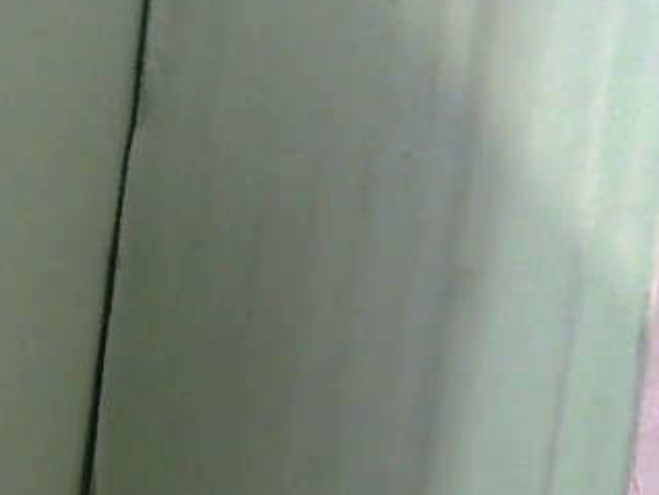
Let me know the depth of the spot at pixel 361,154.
I'd say 0.06 meters.
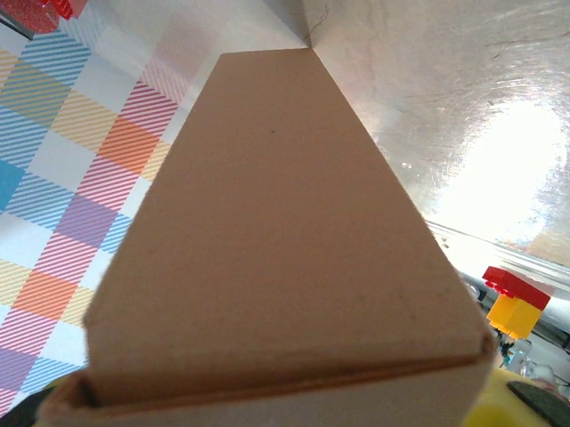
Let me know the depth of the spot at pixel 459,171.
I'd say 0.20 meters.
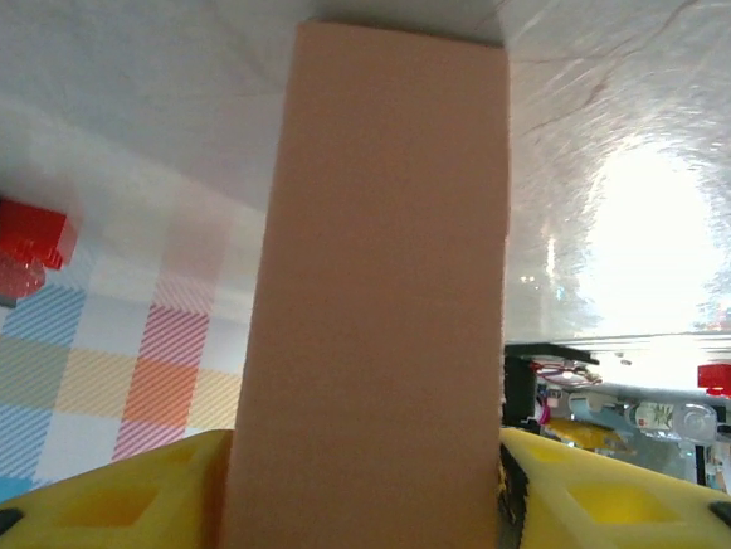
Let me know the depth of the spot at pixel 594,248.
I'd say 0.20 meters.
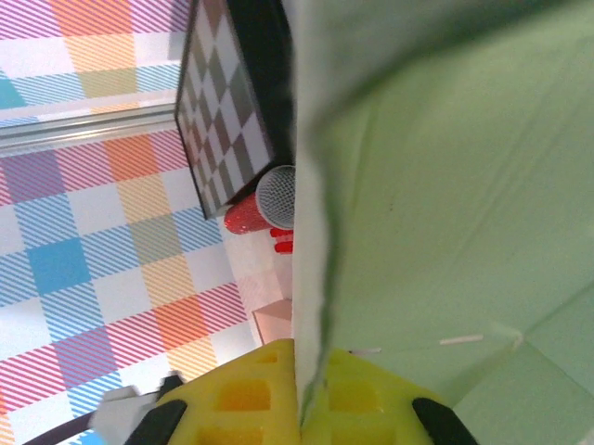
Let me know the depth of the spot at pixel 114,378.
I'd say 0.67 meters.
